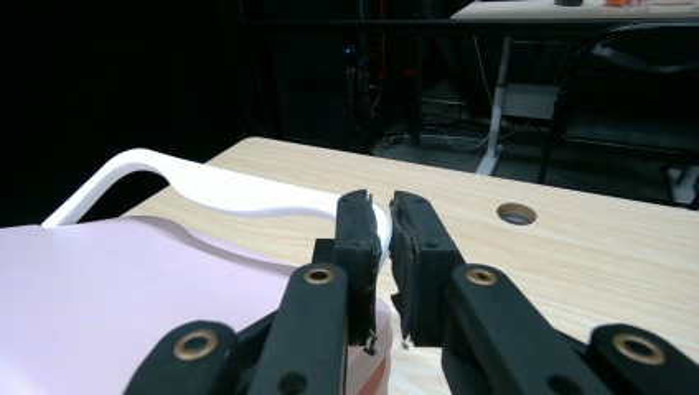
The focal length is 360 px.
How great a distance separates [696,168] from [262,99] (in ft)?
5.944

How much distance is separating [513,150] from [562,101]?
0.762 metres

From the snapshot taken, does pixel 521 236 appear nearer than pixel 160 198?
Yes

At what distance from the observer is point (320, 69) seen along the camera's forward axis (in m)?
1.659

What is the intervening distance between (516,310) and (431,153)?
6.305 ft

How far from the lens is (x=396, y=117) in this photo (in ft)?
6.949

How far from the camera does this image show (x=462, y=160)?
6.024 ft

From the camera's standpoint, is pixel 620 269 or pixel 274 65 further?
pixel 274 65

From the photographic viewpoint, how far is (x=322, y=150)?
0.685 m

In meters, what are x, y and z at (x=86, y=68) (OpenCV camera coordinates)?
(-0.709, -0.349, 0.961)

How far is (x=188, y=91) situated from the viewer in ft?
4.171

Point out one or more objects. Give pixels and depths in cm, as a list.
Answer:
- handle [206,186]: 14.7 cm

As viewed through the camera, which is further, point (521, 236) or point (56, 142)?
point (56, 142)

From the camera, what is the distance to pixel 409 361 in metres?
0.322

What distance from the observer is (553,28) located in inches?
38.10

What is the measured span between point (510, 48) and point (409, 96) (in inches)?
22.85

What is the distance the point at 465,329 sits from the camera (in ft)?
0.208

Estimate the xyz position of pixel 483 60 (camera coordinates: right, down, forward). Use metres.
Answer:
(0.644, -0.655, 1.704)
